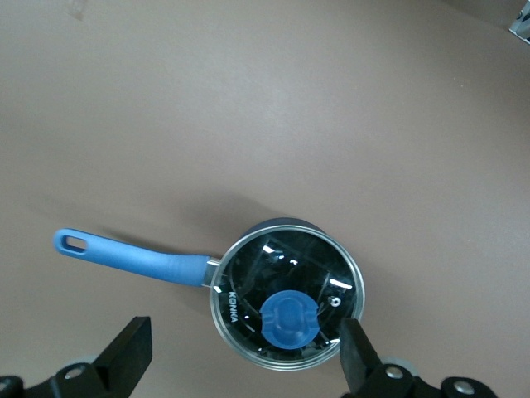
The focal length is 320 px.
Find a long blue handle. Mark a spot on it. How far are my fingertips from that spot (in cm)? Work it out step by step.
Where the fingertips would meet: pixel (247, 324), depth ~ 16.4 cm
Long blue handle: pixel (132, 258), depth ~ 34.5 cm
Ahead = object depth - fingertip depth = 34.5 - 16.4 = 18.1 cm
Right of the fingertips ~ -13.5 cm
Down from the fingertips ~ -0.2 cm
Total distance = sqrt(ahead**2 + right**2 + down**2) = sqrt(18.1**2 + (-13.5)**2 + (-0.2)**2) = 22.6 cm
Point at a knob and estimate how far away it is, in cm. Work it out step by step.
Location: (288, 320)
Opposite edges: (287, 290), (291, 349)
Apparent span = sqrt((291 - 287)**2 + (349 - 290)**2) = 59 px
Real span ~ 5.9 cm
Distance = focal length * real span / apparent span = 320 * 5.9 / 59 = 32.0 cm
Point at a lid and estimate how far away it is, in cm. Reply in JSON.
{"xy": [286, 269], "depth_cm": 35.7}
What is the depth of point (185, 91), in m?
0.413
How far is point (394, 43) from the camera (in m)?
0.402
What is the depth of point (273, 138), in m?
0.420
